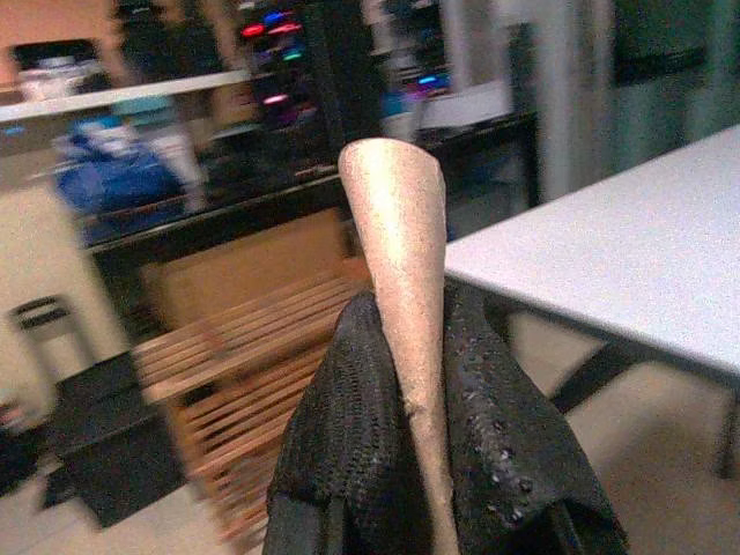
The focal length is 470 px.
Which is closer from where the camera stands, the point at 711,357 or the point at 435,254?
the point at 435,254

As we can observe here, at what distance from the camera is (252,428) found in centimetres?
94.4

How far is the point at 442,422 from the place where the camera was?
6.9 centimetres

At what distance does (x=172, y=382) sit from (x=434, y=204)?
0.795 metres

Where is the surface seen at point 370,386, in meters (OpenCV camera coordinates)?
(0.000, 0.015, 0.066)

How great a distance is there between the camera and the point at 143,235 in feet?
2.962

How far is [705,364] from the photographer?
27.3cm

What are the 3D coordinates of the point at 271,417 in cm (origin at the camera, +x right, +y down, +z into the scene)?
(-20.7, 28.8, 95.6)

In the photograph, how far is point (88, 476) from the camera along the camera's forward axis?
1.001 metres

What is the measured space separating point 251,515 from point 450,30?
4.057 feet

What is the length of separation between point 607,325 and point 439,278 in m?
0.281

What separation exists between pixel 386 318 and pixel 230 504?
1052 millimetres

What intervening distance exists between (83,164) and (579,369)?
1198mm

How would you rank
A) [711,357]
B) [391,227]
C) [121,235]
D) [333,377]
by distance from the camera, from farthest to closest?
1. [121,235]
2. [711,357]
3. [391,227]
4. [333,377]

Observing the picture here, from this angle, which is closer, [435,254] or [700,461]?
[435,254]

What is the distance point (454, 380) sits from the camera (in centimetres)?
7.0

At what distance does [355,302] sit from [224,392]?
984 millimetres

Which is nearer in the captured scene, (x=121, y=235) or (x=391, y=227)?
(x=391, y=227)

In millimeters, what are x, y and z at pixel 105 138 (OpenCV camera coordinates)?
(-695, -363, 1212)

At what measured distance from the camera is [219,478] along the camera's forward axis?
1007 mm

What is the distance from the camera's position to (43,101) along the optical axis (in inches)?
47.81

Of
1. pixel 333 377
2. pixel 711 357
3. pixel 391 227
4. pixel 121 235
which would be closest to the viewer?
pixel 333 377

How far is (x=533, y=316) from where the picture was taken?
37.3 cm
